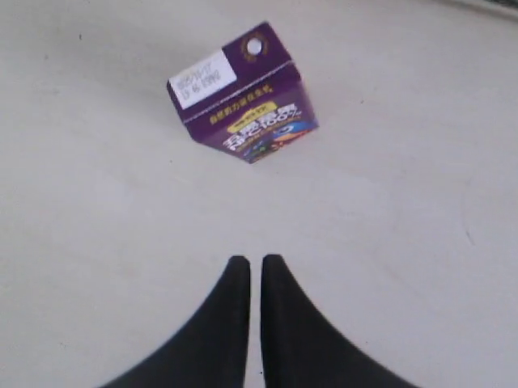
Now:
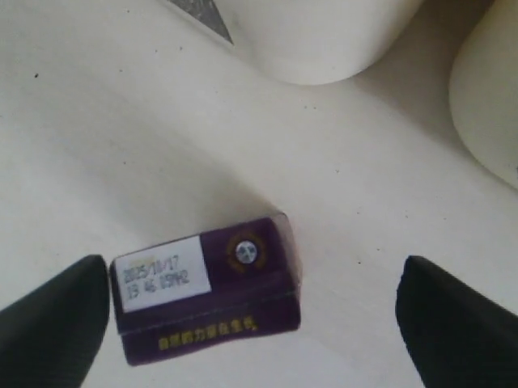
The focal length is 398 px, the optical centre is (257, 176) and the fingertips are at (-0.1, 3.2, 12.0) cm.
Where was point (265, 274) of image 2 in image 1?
[269, 57]
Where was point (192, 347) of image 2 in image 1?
[233, 116]
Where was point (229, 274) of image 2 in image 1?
[246, 65]
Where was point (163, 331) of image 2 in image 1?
[212, 112]
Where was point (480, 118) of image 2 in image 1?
out of view
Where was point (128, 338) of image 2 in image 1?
[189, 124]
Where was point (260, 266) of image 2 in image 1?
[265, 52]
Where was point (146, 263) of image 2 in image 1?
[189, 74]
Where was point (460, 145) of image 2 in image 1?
out of view
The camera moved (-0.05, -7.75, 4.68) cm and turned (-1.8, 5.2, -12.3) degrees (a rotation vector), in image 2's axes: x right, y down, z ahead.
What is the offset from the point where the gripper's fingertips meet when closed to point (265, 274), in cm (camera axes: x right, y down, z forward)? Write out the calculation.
In image 1: (269, 57)
Lens distortion: small
Corrected for the turn = (269, 57) rotated by (1.8, -5.2, 12.3) degrees = (260, 45)
Disparity in y = 45 - 274 = -229 px
Pixels from centre = 45 - 176 = -131 px
Depth = (focal length × move down - pixels from centre × move ahead) / disparity = (398 × (-7.75) - (-131) × 4.68) / (-229) = (-3084.5 - (-613.08)) / (-229) = -2471.42 / (-229) = 10.8 cm
Right of the camera = (x - centre x) × depth / focal length = (265 - 257) × 10.8 / 398 = 0.2 cm
Down from the camera = (y - centre y) × depth / focal length = (274 - 176) × 10.8 / 398 = 2.7 cm
Offset = (right, down, depth) - fingertips = (0.2, 2.7, 10.8) - (-0.1, 3.2, 12.0) = (0.3, -0.5, -1.2) cm
Would the fingertips close on that exact spot? yes
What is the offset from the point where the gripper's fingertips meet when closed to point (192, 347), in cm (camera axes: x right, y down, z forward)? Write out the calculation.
In image 1: (233, 116)
Lens distortion: small
Corrected for the turn = (233, 116) rotated by (1.8, -5.2, 12.3) degrees = (211, 95)
Disparity in y = 95 - 347 = -252 px
Pixels from centre = 95 - 176 = -81 px
Depth = (focal length × move down - pixels from centre × move ahead) / disparity = (398 × (-7.75) - (-81) × 4.68) / (-252) = (-3084.5 - (-379.08)) / (-252) = -2705.42 / (-252) = 10.7 cm
Right of the camera = (x - centre x) × depth / focal length = (192 - 257) × 10.7 / 398 = -1.7 cm
Down from the camera = (y - centre y) × depth / focal length = (347 - 176) × 10.7 / 398 = 4.6 cm
Offset = (right, down, depth) - fingertips = (-1.7, 4.6, 10.7) - (-0.1, 3.2, 12.0) = (-1.6, 1.4, -1.3) cm
Would the fingertips close on that exact spot? yes
